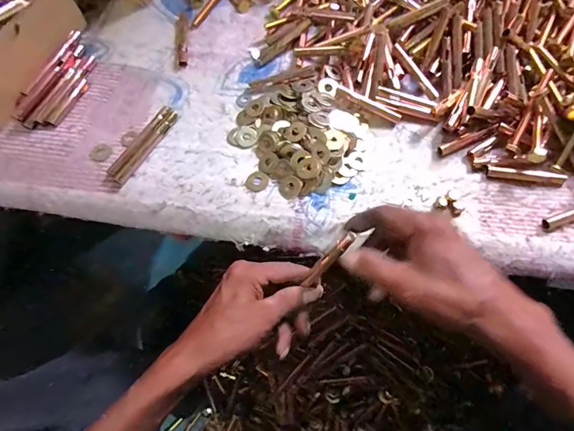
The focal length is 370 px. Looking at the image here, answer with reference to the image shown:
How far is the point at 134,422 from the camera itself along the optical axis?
0.311 metres

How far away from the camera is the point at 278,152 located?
42.5 centimetres

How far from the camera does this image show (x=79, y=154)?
0.457 meters

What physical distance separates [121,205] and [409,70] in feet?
1.227

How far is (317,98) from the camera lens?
438mm

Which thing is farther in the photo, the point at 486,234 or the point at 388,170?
the point at 388,170

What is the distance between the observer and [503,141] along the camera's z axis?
40.8 cm

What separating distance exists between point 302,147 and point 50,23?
340mm

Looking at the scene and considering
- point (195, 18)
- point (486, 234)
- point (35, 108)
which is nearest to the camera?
point (486, 234)

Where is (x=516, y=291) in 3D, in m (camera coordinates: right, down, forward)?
(0.167, 0.056, 0.254)

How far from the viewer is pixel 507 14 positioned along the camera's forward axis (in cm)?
42.9

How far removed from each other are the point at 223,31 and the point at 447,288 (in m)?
0.441

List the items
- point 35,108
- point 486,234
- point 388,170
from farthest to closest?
point 35,108, point 388,170, point 486,234

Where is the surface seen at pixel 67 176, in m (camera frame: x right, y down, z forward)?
(-0.242, -0.045, 0.453)

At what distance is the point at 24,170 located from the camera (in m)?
0.454

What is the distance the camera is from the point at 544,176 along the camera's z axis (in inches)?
15.14

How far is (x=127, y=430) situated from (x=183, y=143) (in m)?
0.289

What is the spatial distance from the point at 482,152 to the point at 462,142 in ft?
0.085

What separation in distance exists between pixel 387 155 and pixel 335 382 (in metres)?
0.363

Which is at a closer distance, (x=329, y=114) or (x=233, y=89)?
(x=329, y=114)

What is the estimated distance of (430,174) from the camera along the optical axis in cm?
41.0

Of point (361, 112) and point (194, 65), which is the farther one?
point (194, 65)

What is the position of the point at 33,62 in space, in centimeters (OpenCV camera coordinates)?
(-30.7, -18.8, 49.5)
